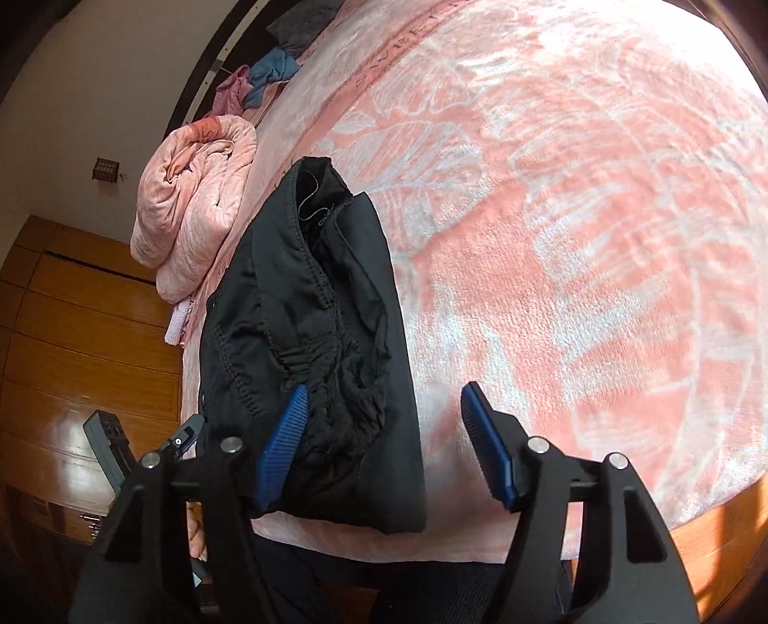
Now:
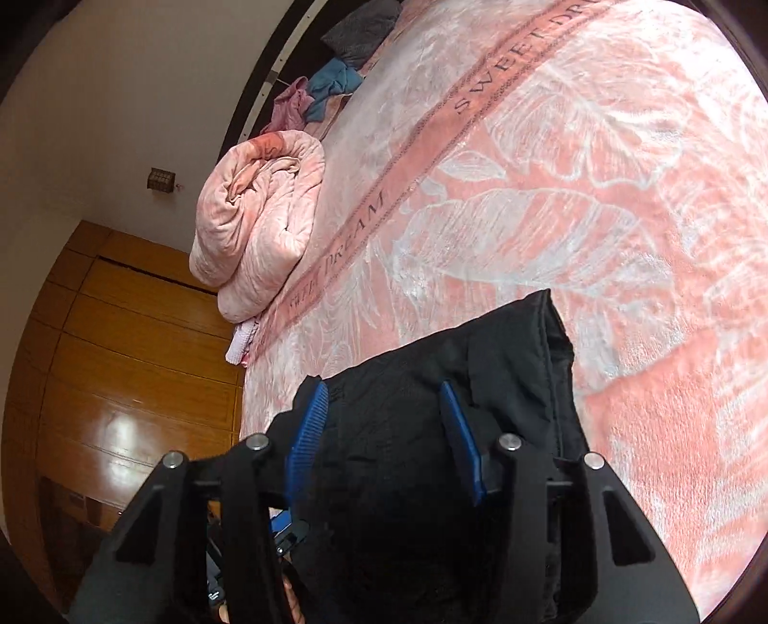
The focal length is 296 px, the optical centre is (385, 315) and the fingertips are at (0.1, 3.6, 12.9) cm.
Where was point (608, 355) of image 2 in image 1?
[427, 221]
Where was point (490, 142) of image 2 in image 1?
[370, 103]
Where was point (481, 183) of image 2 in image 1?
[357, 133]
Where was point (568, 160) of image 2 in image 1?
[418, 101]
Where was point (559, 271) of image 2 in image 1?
[396, 176]
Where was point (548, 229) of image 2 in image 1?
[393, 151]
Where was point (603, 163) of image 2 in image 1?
[443, 97]
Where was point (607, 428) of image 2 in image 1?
[430, 277]
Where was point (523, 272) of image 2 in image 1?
[373, 184]
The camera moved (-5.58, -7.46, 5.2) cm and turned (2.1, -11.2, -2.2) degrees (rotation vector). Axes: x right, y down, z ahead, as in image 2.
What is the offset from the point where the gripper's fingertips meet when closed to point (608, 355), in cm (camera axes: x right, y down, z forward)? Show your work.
Same point in image 1: (427, 221)
Lens distortion: too large to triangulate
Depth by eye ~ 12.5 cm
Right of the camera ~ 12.1 cm
Down from the camera ~ 2.2 cm
From the fingertips = (right, down, depth) - fingertips = (12.1, 2.2, 12.5) - (0.1, 3.6, 12.9) = (12.0, -1.4, -0.4) cm
If I closed now, would that point be between the fingertips? no
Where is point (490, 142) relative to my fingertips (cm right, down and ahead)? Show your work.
Same point in image 1: (370, 103)
Lens distortion: too large to triangulate
Depth by eye ~ 24.7 cm
Right of the camera ~ 10.6 cm
Down from the camera ~ -17.4 cm
From the fingertips = (right, down, depth) - fingertips = (10.6, -17.4, 24.7) - (0.1, 3.6, 12.9) = (10.5, -21.0, 11.8) cm
If I closed now, would that point be between the fingertips? no
